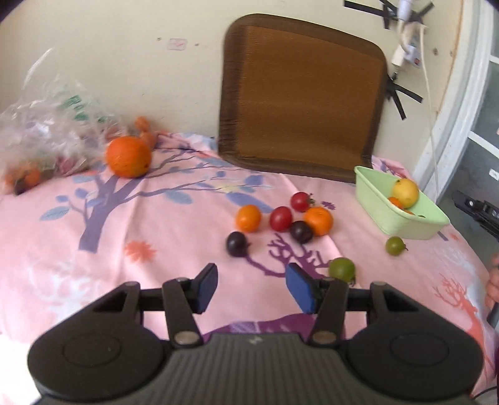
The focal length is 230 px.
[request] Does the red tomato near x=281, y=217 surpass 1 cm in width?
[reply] yep
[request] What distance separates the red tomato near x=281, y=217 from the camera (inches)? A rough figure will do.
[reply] 11 in
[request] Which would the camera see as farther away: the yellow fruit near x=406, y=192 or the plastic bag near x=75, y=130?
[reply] the yellow fruit
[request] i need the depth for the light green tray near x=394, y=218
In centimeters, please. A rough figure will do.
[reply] 31 cm
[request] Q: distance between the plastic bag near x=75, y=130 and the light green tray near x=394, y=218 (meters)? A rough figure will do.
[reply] 0.55 m
